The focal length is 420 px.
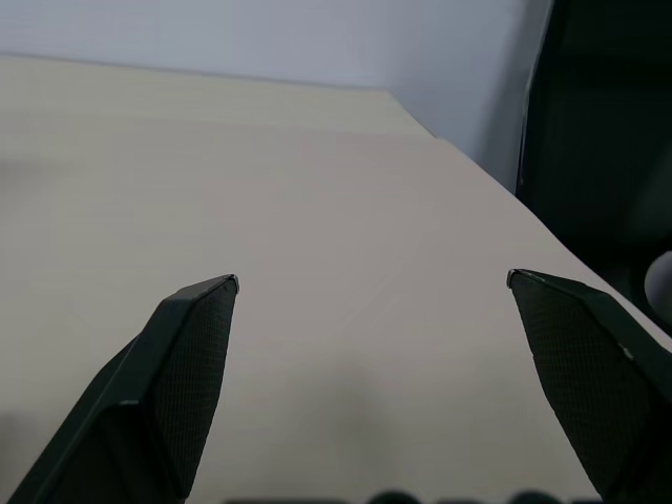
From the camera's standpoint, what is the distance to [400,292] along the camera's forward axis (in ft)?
0.77

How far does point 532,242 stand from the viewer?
1.030 feet

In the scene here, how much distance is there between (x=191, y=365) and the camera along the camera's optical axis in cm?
7.4

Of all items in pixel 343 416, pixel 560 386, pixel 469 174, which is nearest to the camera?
pixel 560 386

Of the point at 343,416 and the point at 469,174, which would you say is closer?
the point at 343,416

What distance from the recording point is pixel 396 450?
149 millimetres

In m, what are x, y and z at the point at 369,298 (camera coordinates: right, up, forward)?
(0.021, -0.025, 0.224)

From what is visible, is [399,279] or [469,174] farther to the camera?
[469,174]

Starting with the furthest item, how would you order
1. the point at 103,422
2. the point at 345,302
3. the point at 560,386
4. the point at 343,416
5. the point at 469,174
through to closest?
1. the point at 469,174
2. the point at 345,302
3. the point at 343,416
4. the point at 560,386
5. the point at 103,422

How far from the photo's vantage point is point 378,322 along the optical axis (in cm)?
20.8

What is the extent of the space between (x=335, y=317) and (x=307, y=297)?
0.066ft

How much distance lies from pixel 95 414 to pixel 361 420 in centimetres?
11.9

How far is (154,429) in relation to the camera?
0.06 meters

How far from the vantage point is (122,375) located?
0.202 feet

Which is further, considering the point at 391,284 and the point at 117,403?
the point at 391,284

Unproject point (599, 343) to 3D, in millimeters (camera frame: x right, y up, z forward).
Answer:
(46, -16, 70)

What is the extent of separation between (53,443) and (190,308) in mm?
28

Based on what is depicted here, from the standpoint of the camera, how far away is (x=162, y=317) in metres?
0.07

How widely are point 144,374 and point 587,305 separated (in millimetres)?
75

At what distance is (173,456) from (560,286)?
0.08 metres

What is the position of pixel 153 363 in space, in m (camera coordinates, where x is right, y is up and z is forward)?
(-0.027, -0.017, 0.063)

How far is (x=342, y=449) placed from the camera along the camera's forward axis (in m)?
0.15

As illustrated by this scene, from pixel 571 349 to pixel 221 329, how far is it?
0.237ft
